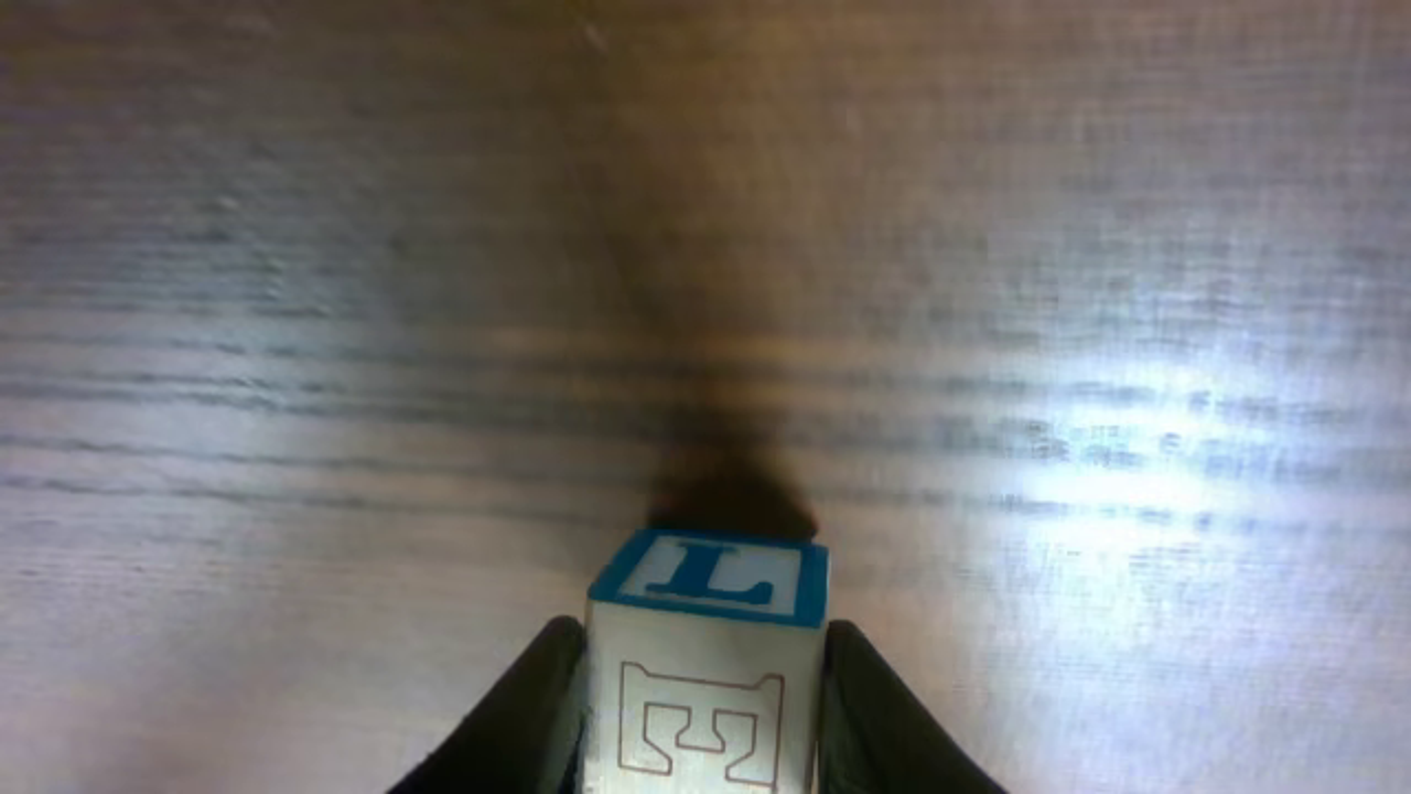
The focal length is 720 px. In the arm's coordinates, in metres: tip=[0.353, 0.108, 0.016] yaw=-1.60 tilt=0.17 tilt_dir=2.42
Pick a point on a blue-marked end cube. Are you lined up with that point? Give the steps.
Blue-marked end cube: pixel (713, 574)
Spot straight below the gripper: (697, 657)
Gap right in the picture ≈ 0.001 m
Gap up in the picture ≈ 0.008 m
Picture right, in the arm's axes = (cos(yaw), sin(yaw)) = (cos(-1.60), sin(-1.60)) = (-0.029, -1.000)
Picture up, in the arm's axes = (-sin(yaw), cos(yaw)) = (1.000, -0.029)
Move = gap right × picture right + gap up × picture up = 0.001 × (-0.029, -1.000) + 0.008 × (1.000, -0.029) = (0.008, -0.001) m
Goal = tip + move = (0.353, 0.108) + (0.008, -0.001) = (0.361, 0.107) m
Distance to move = √(0.008² + (-0.001)²) = 0.008 m
Lined up (within 0.02 m)? 0.008 < 0.02, so yes
